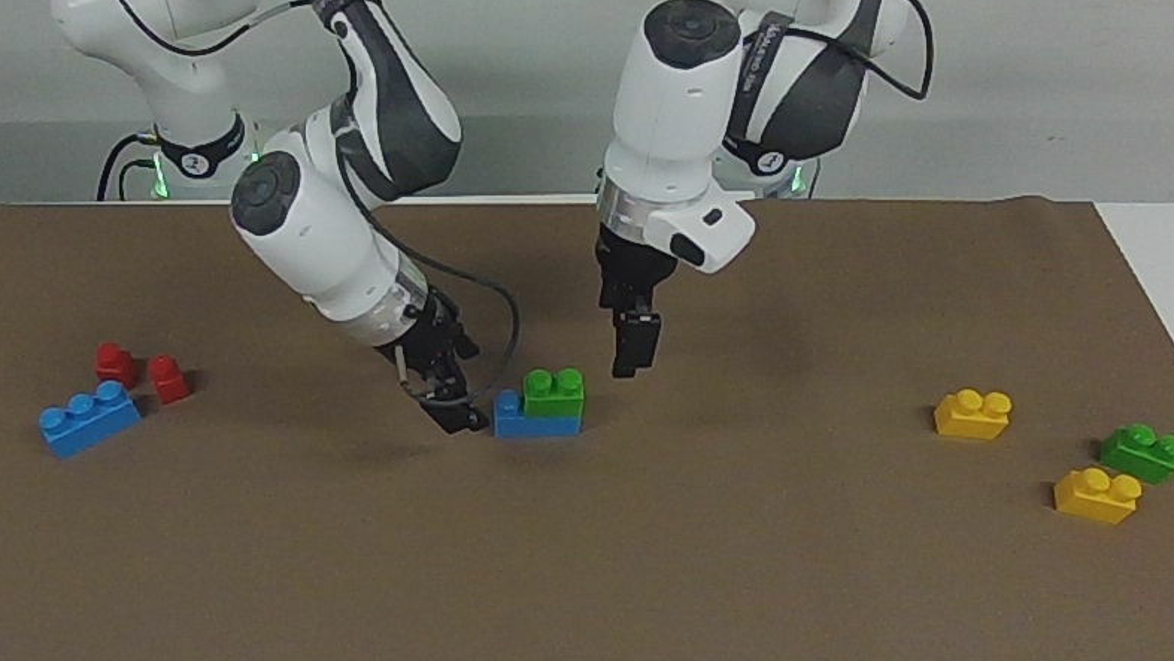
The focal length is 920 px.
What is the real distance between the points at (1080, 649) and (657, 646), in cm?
41.8
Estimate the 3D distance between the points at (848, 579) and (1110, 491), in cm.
29.6
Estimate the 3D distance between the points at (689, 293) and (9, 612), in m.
0.838
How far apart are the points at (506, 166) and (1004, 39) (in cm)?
102.7
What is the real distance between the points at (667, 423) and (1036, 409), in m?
0.431
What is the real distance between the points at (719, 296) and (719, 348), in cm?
8.0
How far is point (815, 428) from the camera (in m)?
1.041
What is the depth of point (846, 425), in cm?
104.1
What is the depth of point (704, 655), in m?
0.891
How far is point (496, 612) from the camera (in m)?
0.908
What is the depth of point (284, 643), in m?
0.889
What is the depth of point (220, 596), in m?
0.917
